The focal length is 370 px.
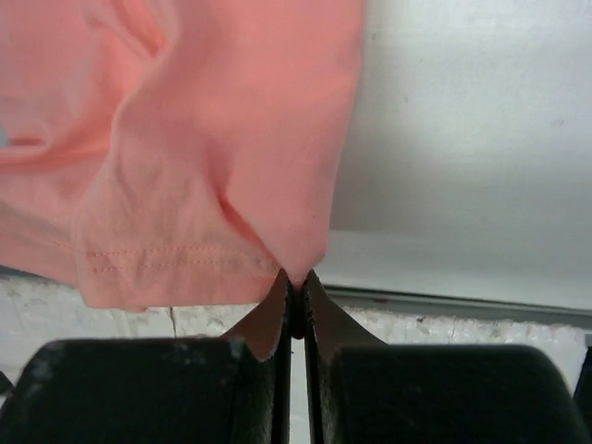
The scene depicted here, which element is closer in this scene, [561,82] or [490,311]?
[561,82]

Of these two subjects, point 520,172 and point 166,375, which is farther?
point 520,172

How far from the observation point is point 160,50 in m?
0.15

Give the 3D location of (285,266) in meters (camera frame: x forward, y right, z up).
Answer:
(0.134, -0.007, -0.014)

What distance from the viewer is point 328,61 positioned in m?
0.15

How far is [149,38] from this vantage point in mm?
151

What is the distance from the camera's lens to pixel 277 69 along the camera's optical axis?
0.15 metres

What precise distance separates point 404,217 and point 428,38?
0.284ft

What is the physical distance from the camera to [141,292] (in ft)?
0.49

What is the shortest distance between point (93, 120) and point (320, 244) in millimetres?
115

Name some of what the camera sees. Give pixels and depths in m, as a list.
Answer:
- hem (166,259): 0.150 m

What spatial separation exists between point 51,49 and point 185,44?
0.08 meters

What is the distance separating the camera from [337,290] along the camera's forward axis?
0.22m

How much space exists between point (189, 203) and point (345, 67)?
0.08m

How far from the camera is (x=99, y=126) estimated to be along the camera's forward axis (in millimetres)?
159

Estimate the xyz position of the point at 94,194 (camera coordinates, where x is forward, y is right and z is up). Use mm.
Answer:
(148, -85, 14)

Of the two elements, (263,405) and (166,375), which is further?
(263,405)

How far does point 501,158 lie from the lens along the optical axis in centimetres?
17.5
